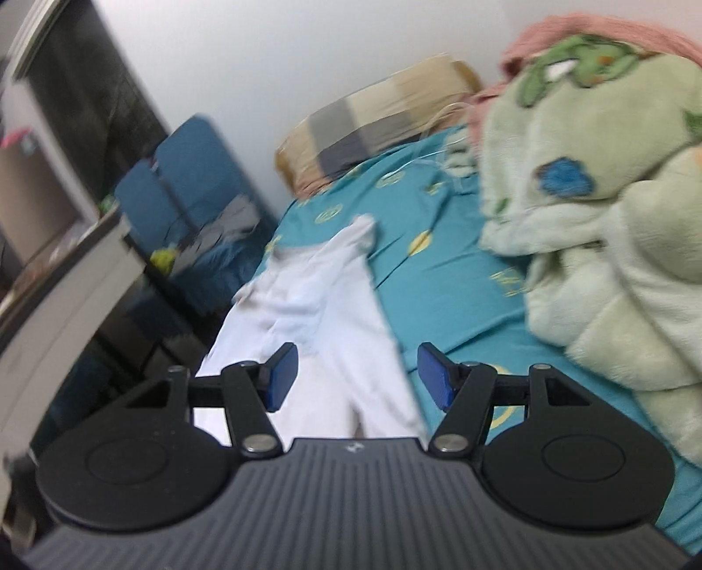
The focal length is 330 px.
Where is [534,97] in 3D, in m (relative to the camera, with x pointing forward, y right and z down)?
(0.307, 0.213, -0.210)

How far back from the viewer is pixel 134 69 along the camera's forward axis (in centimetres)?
106.0

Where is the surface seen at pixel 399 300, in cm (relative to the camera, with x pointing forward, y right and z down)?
(45.0, 5.9, 3.8)

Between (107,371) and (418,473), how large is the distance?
1.999 m

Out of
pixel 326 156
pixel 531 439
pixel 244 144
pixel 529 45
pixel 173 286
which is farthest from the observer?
pixel 244 144

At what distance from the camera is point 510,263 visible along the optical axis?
41.9 cm

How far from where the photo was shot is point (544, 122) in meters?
0.275

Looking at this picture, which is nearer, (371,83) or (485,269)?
(485,269)

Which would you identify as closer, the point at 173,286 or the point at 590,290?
the point at 590,290

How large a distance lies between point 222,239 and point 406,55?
98.1 centimetres

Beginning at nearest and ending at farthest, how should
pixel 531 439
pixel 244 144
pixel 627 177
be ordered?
pixel 531 439
pixel 627 177
pixel 244 144

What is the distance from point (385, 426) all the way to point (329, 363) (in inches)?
5.56

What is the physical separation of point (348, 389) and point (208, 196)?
4.284 ft

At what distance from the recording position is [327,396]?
365 millimetres

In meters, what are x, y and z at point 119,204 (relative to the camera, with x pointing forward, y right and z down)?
(1.340, -1.230, -0.356)

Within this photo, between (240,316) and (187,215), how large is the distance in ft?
3.368

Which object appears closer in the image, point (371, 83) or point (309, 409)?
point (309, 409)

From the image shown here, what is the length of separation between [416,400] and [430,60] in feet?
3.618

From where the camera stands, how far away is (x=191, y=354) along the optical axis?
1479mm

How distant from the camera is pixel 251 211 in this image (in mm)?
1263

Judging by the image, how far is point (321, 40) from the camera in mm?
1022

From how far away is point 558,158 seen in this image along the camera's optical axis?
25.1cm

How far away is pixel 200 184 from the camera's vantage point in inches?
52.74
